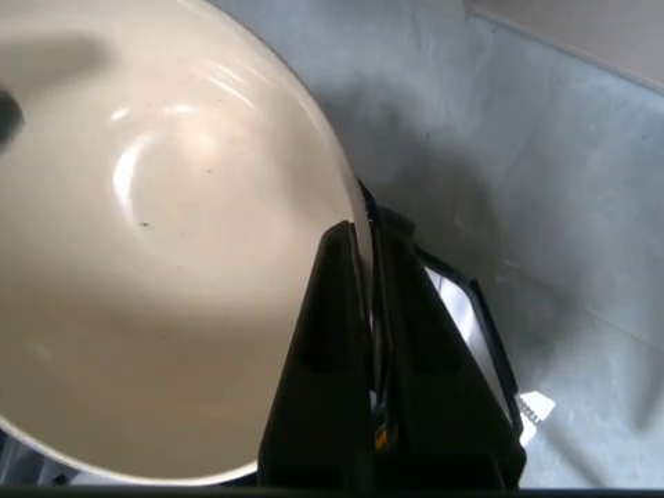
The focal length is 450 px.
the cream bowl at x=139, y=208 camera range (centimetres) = 17.8
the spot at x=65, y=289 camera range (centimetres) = 17.2
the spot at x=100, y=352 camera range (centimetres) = 17.0
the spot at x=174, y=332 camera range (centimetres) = 17.6
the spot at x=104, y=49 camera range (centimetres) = 14.1
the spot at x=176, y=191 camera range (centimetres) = 17.5
